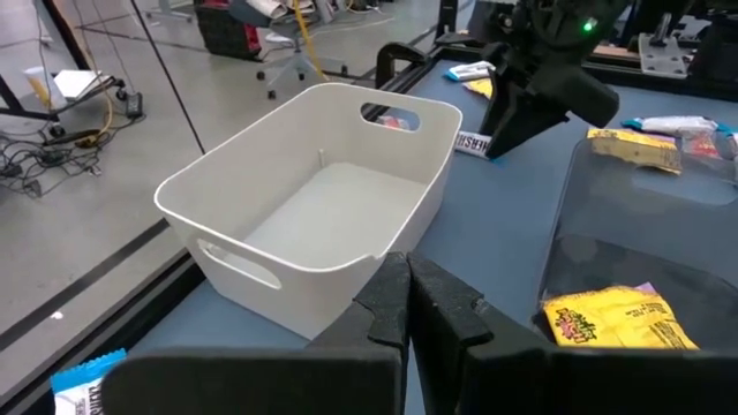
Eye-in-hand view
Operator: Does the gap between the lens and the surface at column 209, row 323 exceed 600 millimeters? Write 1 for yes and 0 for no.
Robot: 0
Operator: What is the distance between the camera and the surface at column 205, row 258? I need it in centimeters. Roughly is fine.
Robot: 23 centimeters
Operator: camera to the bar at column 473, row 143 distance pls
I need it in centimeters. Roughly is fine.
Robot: 39 centimeters
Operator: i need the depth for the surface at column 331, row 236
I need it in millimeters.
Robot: 302 millimeters
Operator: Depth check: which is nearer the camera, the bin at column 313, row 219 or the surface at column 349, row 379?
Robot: the surface at column 349, row 379
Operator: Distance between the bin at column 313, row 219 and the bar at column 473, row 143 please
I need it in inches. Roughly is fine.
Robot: 7 inches
